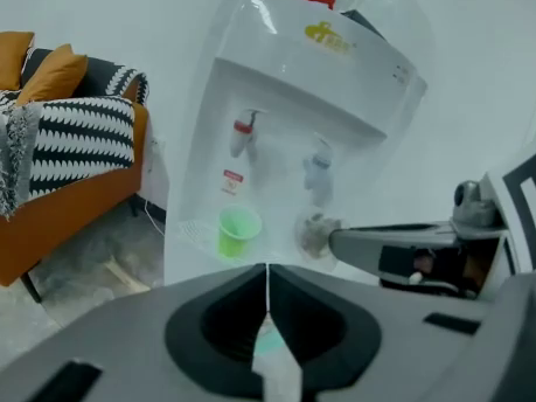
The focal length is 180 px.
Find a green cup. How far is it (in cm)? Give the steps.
Position in the image: (241, 226)
Endpoints: (239, 205), (239, 256)
Apparent size = 256 - 205 = 51 px
Real size ≈ 9.4 cm
Depth = focal length * real size / apparent size = 180 * 9.4 / 51 = 33.2 cm
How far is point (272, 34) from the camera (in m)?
0.178
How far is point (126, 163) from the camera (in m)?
0.472
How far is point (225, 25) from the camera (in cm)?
17.7
